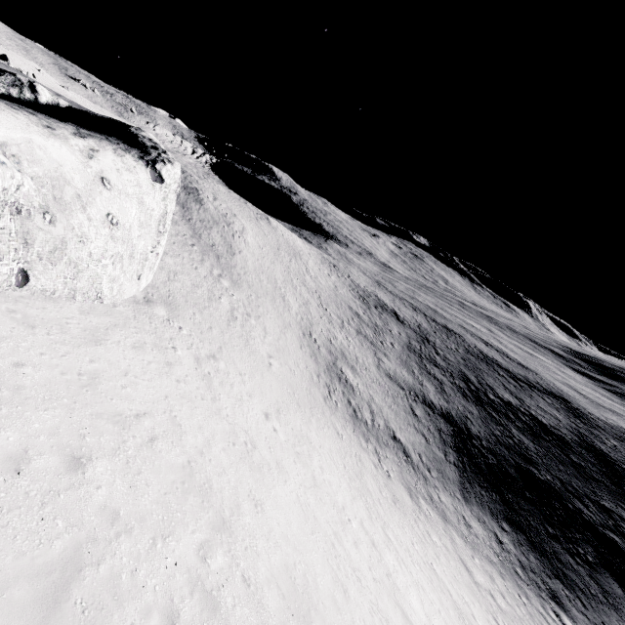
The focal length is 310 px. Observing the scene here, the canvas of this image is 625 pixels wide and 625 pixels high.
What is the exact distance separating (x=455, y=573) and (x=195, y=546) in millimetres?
22875

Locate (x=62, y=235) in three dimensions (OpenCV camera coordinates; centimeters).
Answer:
(-901, -277, 1129)

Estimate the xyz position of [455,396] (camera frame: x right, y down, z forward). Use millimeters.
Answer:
(23391, 13811, 51094)

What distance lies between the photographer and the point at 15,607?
4492mm

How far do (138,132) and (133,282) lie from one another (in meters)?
9.83

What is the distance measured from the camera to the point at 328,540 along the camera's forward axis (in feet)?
43.3

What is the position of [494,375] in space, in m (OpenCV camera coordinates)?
(39.16, 13.54, 67.19)

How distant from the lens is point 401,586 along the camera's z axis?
15.2 m

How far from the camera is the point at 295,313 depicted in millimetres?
39562

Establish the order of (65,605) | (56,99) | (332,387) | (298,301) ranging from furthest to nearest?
(298,301)
(332,387)
(56,99)
(65,605)

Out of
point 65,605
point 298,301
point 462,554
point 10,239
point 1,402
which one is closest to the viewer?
point 65,605

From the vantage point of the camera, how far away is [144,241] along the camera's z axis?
659 inches

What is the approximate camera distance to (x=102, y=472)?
7371mm

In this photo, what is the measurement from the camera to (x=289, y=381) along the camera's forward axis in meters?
27.5

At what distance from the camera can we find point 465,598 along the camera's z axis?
1989cm

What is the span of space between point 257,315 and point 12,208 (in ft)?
74.7

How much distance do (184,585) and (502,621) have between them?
25230mm

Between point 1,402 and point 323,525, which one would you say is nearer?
point 1,402

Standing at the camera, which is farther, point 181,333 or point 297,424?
point 297,424

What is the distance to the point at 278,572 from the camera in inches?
360

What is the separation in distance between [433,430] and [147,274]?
1501 inches

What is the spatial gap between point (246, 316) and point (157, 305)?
11.3 meters

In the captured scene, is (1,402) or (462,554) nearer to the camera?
(1,402)
